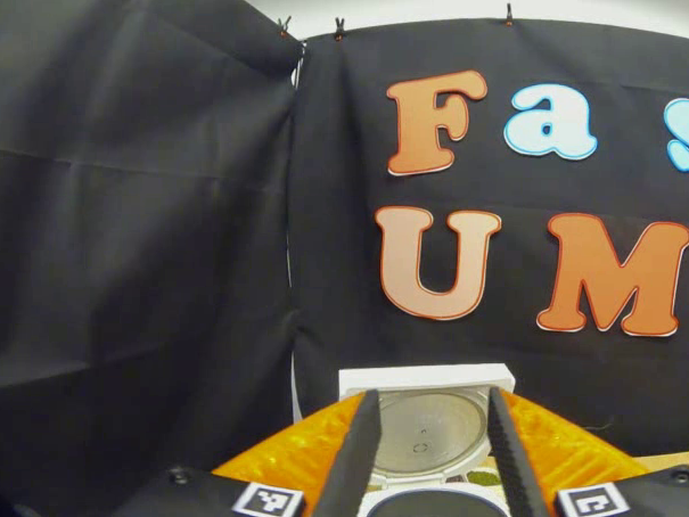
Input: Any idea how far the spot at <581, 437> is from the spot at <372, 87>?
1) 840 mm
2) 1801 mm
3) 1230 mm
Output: 3)
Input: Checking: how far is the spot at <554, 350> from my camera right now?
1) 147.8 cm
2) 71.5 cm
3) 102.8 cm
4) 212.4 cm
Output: 2)
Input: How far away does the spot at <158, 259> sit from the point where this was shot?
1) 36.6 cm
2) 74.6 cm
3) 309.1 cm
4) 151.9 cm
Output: 2)
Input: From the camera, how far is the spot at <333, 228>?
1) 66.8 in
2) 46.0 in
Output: 2)
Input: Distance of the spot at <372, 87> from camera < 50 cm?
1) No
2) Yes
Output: 1)
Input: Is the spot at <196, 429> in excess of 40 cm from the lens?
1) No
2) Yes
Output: 2)
